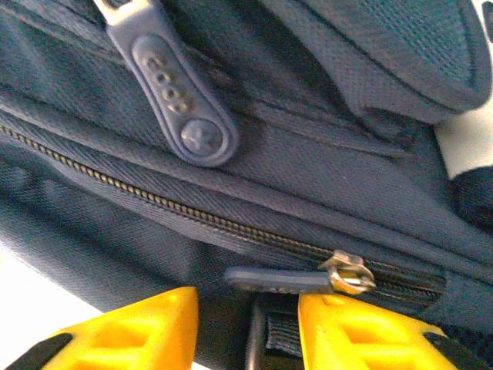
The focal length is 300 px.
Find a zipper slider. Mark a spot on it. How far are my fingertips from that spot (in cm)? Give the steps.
Where the fingertips would meet: at (248, 302), depth ~ 9.3 cm
Zipper slider: at (199, 129), depth ~ 7.4 cm
Forward = object depth - fingertip depth = 7.4 - 9.3 = -1.9 cm
Right of the fingertips ~ -1.2 cm
Down from the fingertips ~ -5.0 cm
Straight-line distance = sqrt(forward**2 + right**2 + down**2) = sqrt((-1.9)**2 + (-1.2)**2 + (-5.0)**2) = 5.5 cm
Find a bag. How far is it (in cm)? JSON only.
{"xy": [148, 166], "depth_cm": 8.0}
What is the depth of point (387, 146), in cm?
8.4
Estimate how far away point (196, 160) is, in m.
0.08
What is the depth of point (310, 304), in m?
0.08
